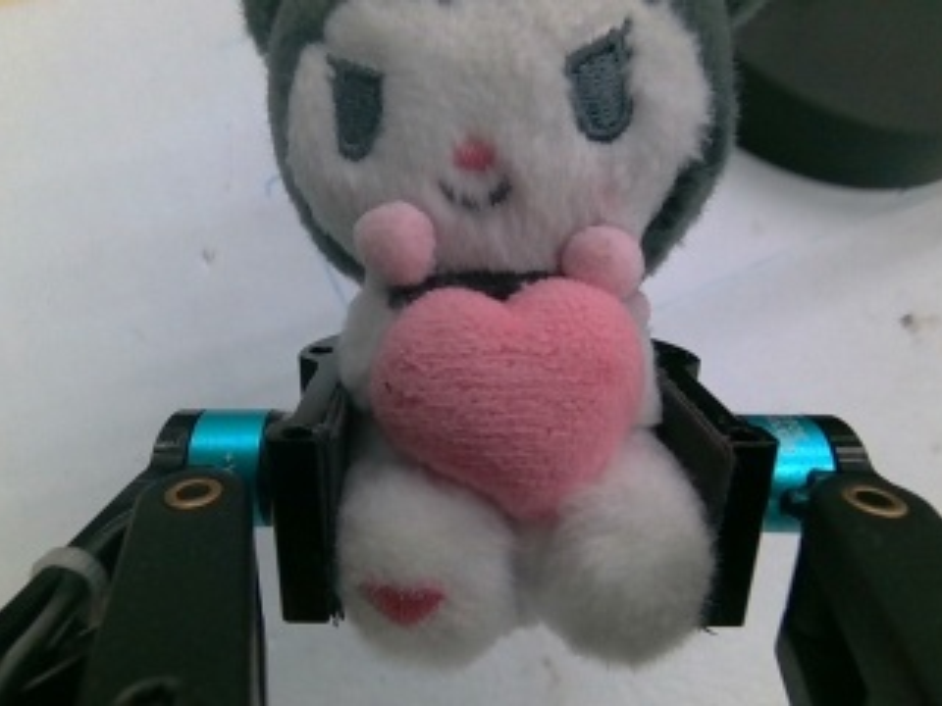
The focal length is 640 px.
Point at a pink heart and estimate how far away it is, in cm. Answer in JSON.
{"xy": [504, 383], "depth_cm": 5.8}
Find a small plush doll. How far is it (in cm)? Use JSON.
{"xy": [501, 127], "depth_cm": 5.9}
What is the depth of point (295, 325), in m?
0.195
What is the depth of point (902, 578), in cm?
5.9
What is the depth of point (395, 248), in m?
0.062
